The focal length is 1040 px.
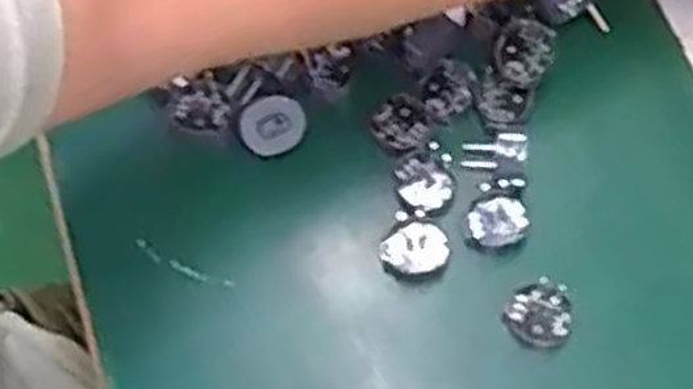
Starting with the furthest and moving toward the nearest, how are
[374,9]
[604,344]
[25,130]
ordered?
[604,344] > [374,9] > [25,130]

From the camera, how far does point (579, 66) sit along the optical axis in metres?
0.478

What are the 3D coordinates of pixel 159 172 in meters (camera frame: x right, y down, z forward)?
(-0.084, -0.010, 0.473)

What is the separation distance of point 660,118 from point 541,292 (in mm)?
105

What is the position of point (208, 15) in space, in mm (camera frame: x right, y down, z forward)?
(-46, -61, 351)

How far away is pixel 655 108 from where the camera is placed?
472 mm

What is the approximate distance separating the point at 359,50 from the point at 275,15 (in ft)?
0.384

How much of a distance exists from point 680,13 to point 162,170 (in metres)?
0.253

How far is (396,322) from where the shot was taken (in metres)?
0.446

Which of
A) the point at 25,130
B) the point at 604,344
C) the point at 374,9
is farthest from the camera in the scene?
the point at 604,344

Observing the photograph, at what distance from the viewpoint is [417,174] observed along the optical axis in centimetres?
46.3

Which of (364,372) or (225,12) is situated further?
(364,372)

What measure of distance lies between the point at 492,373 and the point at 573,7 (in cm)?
16.8

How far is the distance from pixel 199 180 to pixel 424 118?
105 millimetres

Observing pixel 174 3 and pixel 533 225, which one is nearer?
pixel 174 3

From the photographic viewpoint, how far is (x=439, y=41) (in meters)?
0.473

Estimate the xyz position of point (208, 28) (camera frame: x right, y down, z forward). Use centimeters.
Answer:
(-4.7, -5.7, 35.7)

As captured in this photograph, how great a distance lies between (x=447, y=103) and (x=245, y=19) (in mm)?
140

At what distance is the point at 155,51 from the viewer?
1.167ft

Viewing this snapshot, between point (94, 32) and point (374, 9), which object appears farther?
point (374, 9)

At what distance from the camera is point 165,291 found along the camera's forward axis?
461 mm

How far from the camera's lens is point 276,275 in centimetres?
45.7

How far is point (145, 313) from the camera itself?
46.0 cm
